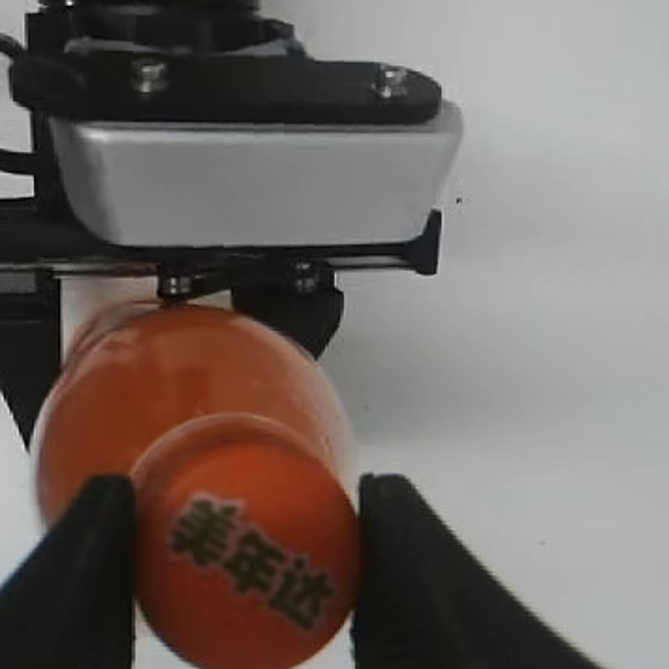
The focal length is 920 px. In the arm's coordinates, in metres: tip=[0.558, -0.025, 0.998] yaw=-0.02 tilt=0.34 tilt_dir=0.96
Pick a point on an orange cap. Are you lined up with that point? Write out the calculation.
Orange cap: pixel (248, 570)
Spot straight below the gripper: (248, 545)
Error right in the image ≈ -0.003 m
Error up in the image ≈ 0.002 m
Image right, in the arm's axes = (cos(yaw), sin(yaw)) = (cos(-0.02), sin(-0.02)) = (1.000, -0.020)
Image up, in the arm's axes = (-sin(yaw), cos(yaw)) = (0.020, 1.000)
Move = error right * image right + error up * image up = -0.003 * (1.000, -0.020) + 0.002 * (0.020, 1.000) = (-0.003, 0.002) m
Target = tip + move = (0.558, -0.025) + (-0.003, 0.002) = (0.555, -0.023) m
Distance to move = sqrt((-0.003)^2 + 0.002^2) = 0.004 m
Lined up (within 0.02 m)? 0.004 < 0.02, so yes
